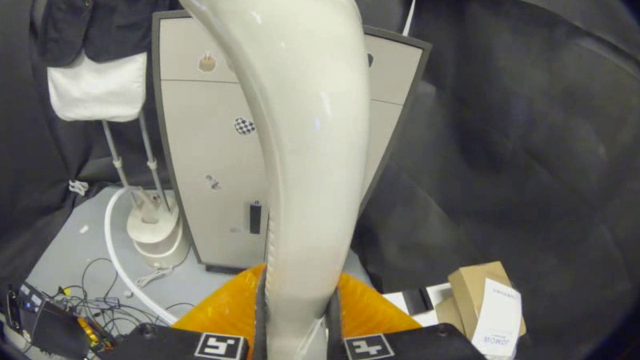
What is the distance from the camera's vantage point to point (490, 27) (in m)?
0.518

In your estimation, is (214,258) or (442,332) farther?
(214,258)

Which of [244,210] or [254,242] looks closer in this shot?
[244,210]

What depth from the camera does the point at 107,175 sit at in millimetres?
1276

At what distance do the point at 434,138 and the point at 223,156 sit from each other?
2.458ft

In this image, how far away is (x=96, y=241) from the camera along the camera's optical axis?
3.305 feet

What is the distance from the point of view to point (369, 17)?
34.40 inches

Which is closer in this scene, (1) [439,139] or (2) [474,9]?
(2) [474,9]

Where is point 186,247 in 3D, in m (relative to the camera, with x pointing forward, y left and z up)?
(1.043, 0.597, -0.358)

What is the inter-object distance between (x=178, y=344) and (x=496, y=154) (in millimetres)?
851

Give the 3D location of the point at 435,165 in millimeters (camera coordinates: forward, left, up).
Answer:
(933, -443, 62)

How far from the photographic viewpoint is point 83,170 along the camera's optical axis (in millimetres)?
1123

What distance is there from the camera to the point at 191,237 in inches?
31.09

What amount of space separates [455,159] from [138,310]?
144.2cm

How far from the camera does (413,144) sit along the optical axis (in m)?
1.032

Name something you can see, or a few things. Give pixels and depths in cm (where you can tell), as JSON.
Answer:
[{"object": "white garment", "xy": [98, 86], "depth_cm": 39.7}, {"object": "grey cabinet", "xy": [214, 138], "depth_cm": 52.5}, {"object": "garment steamer", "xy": [294, 114]}]

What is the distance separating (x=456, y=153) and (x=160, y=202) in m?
1.166

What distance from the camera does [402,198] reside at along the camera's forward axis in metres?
1.114
